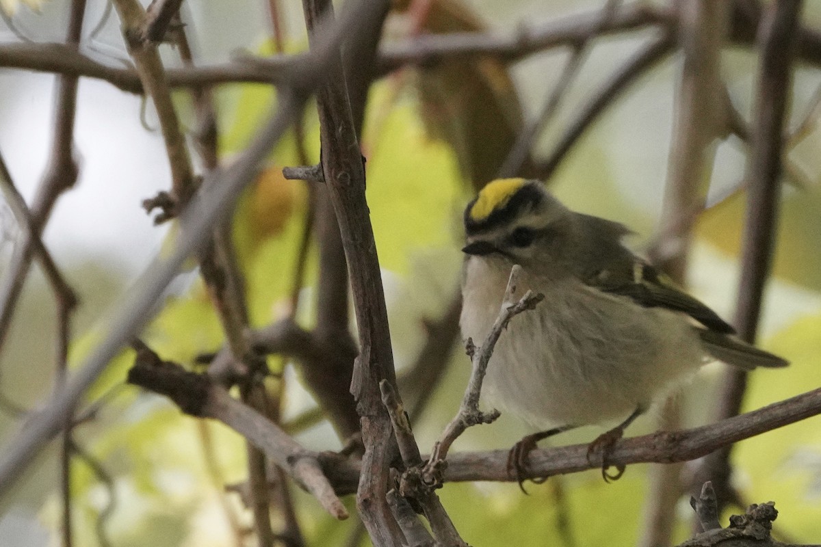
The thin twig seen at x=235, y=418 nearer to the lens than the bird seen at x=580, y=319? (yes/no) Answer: yes
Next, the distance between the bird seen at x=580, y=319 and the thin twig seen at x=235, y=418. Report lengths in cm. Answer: About 10.6 cm.
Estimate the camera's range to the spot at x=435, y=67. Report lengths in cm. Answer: 43.1 cm.
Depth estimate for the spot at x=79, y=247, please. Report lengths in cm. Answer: Close to 41.2 cm.
